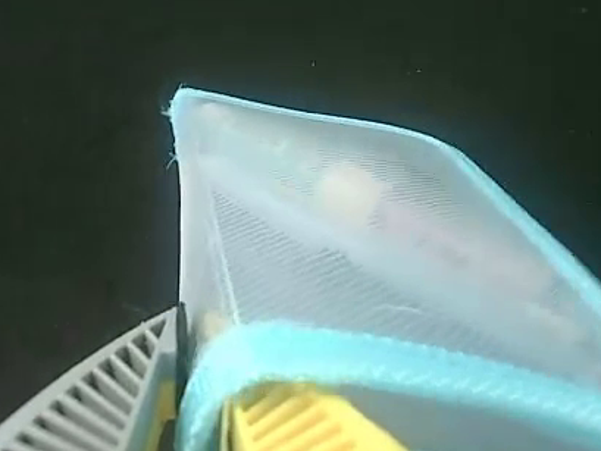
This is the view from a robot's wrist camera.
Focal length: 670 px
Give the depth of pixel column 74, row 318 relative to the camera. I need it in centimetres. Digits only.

29

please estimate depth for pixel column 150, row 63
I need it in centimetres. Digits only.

35

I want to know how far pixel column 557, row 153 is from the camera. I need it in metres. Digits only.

0.31

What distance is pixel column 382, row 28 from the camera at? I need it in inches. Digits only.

14

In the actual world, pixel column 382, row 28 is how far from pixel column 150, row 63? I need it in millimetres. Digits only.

122

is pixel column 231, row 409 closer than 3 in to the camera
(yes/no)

No.

